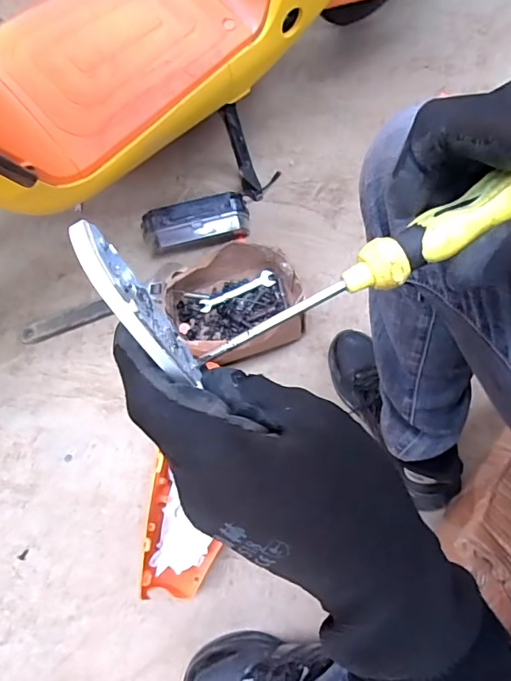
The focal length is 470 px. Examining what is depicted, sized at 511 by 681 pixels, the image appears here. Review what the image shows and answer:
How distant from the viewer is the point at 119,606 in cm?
62.4

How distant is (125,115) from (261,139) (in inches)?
14.64

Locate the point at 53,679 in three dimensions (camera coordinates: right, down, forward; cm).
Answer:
(-25.1, 41.9, 59.4)

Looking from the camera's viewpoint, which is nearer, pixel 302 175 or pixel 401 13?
pixel 302 175

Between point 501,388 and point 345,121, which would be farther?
point 345,121

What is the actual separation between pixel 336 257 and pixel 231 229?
0.194m

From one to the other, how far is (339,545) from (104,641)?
58.1 centimetres

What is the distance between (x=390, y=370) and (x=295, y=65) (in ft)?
2.818

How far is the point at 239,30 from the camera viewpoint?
26.73 inches

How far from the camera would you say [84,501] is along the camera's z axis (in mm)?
671

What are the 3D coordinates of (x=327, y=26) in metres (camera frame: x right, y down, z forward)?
(0.169, -0.741, 1.067)

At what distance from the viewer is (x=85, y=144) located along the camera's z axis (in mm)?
611

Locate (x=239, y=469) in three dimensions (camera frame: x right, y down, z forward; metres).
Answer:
(-0.006, 0.047, 0.174)

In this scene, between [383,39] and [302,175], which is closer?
[302,175]

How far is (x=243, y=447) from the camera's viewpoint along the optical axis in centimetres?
17.7

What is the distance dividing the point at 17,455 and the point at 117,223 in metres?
0.445

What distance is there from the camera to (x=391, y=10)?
108.3 centimetres

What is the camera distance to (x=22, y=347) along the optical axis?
760 millimetres

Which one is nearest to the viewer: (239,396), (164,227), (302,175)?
(239,396)

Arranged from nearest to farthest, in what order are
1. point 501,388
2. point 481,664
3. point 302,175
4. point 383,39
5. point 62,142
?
point 481,664 < point 501,388 < point 62,142 < point 302,175 < point 383,39

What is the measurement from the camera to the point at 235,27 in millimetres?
679

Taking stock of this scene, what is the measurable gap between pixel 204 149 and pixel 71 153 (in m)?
0.374

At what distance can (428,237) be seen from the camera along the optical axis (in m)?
0.227
